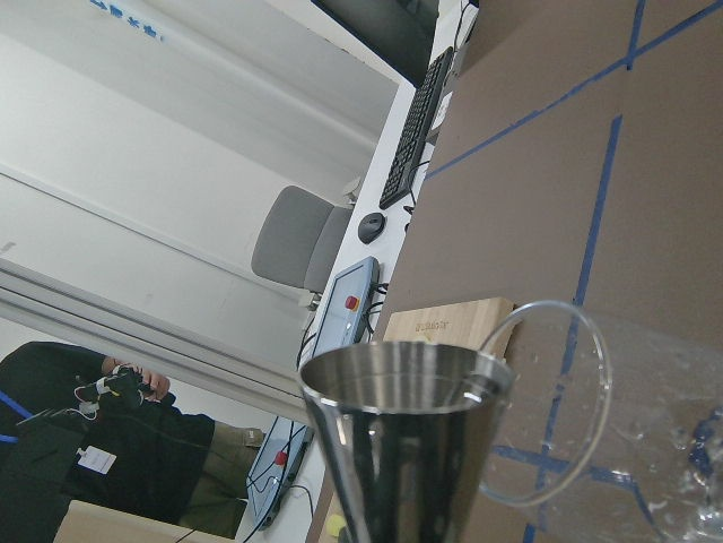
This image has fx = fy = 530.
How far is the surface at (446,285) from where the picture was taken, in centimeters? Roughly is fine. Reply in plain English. The surface at (446,285) is at a depth of 66 cm.
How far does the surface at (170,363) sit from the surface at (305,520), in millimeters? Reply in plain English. Going straight from the surface at (305,520) to the surface at (170,363) covers 505 mm.
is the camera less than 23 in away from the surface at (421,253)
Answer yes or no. no
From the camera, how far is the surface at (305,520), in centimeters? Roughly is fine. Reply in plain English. The camera sees the surface at (305,520) at a depth of 99 cm.
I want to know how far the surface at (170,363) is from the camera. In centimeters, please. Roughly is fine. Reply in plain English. The surface at (170,363) appears at a camera distance of 65 cm.
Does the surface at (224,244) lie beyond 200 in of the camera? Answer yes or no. no
